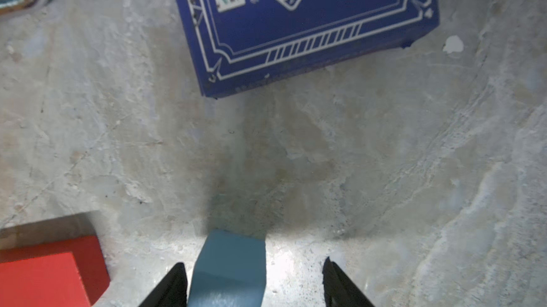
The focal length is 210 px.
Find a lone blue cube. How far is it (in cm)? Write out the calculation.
Position in the image: (227, 281)
Opposite edges: (191, 281), (263, 297)
Size in the image = √((263 − 191)² + (297 − 281)²) = 74 px
Actual size ≈ 2.8 cm
Depth = focal length × actual size / size in the image = 210 × 2.8 / 74 = 7.9 cm
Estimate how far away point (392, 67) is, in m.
0.097
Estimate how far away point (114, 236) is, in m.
0.114
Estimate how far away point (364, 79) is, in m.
0.098
